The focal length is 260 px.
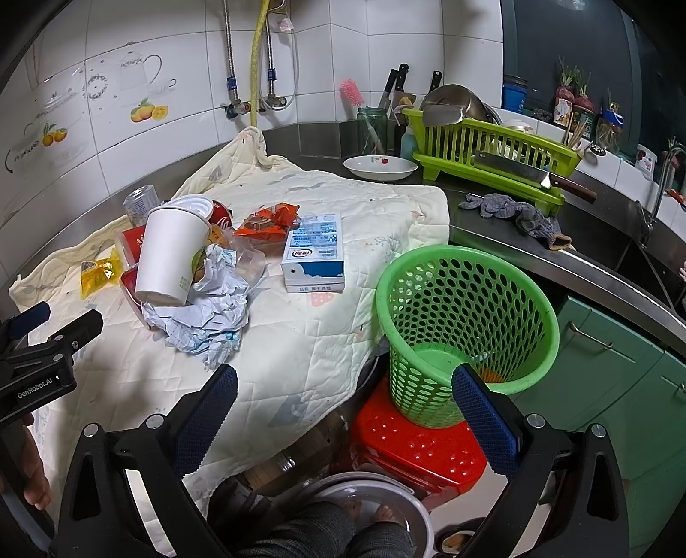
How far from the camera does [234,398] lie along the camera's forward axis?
103mm

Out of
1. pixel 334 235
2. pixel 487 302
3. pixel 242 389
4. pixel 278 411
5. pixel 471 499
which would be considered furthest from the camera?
pixel 471 499

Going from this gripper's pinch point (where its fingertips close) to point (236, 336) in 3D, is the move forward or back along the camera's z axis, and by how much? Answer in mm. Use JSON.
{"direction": "forward", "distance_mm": 97}

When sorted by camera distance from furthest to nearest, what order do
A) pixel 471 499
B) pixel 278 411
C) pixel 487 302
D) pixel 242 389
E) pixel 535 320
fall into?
pixel 471 499, pixel 487 302, pixel 535 320, pixel 278 411, pixel 242 389

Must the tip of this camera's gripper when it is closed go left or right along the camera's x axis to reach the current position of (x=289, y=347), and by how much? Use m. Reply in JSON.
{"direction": "left", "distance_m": 0.052}

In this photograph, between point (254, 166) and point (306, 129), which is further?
point (306, 129)

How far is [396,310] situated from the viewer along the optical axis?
417mm

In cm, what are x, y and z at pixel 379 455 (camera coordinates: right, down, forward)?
(7.0, 30.6, 42.4)

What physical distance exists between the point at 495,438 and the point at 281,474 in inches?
29.90

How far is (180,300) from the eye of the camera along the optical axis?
20.3 cm

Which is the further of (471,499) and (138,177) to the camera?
(471,499)

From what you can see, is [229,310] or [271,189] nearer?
[229,310]

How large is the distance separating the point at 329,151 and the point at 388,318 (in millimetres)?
680

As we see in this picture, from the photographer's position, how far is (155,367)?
0.215 m

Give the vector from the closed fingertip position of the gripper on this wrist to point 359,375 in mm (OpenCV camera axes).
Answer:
(21, 73, 206)

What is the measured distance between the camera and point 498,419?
0.217ft

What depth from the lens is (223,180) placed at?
0.599 m

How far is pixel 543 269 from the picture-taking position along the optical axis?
1.158 feet

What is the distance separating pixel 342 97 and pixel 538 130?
0.643m

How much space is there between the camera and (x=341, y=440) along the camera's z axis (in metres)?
0.693

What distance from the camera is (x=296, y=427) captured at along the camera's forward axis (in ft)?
0.869

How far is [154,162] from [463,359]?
848 millimetres

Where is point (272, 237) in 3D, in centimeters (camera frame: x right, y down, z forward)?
(-8.2, -6.5, 29.9)

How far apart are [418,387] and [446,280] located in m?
0.209

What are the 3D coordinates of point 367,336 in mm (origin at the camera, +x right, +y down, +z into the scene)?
(35, 61, 358)

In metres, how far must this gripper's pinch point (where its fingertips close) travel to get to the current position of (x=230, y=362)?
0.146

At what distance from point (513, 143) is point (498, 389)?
508 millimetres
